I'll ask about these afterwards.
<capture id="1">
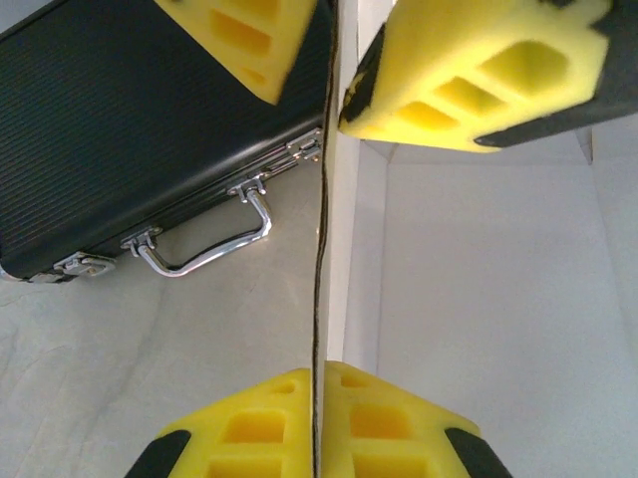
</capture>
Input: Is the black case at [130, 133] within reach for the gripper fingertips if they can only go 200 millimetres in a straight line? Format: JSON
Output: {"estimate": false}
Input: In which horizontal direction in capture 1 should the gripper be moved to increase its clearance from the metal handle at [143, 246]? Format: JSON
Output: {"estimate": "right"}
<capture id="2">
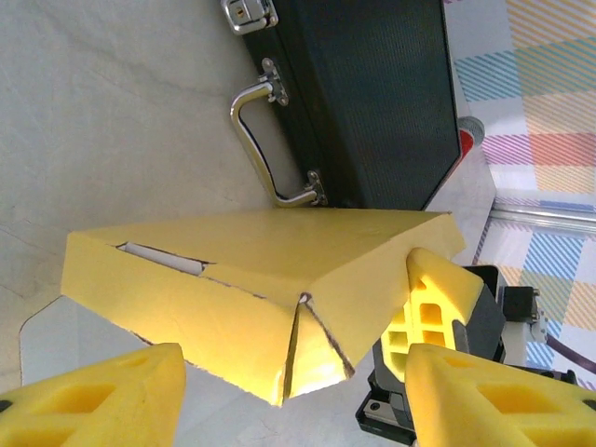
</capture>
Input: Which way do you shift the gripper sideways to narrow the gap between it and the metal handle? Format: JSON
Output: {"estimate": "right"}
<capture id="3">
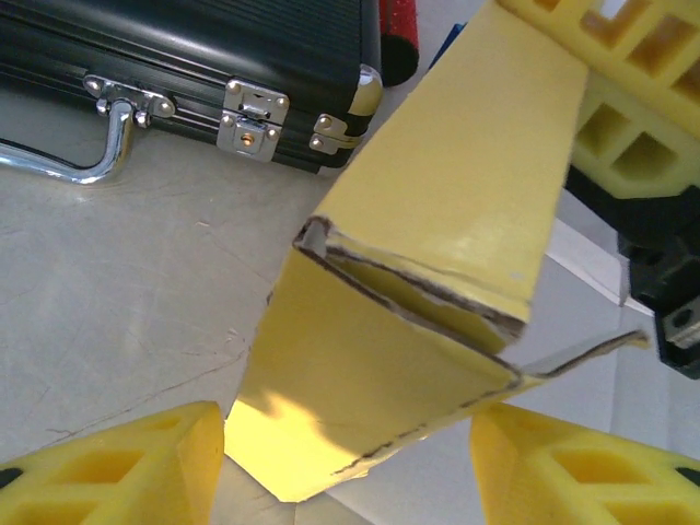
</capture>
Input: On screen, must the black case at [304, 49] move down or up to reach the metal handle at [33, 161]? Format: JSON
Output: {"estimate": "down"}
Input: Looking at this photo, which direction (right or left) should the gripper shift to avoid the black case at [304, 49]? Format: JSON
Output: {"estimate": "right"}
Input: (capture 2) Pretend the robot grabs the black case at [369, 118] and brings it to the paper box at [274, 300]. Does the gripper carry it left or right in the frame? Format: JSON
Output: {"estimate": "left"}
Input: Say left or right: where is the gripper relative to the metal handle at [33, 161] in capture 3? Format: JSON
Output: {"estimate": "right"}
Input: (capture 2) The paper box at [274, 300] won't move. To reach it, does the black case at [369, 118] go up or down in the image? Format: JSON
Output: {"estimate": "down"}
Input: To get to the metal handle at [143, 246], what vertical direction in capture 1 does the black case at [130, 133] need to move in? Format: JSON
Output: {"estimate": "down"}
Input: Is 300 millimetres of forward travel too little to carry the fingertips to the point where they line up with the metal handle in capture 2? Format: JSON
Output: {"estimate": false}
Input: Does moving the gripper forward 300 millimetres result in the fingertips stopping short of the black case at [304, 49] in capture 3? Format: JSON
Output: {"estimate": false}
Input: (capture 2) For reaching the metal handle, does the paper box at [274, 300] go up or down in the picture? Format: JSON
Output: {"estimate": "up"}
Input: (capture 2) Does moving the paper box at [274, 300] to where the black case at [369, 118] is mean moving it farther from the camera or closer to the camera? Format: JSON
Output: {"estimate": "farther"}
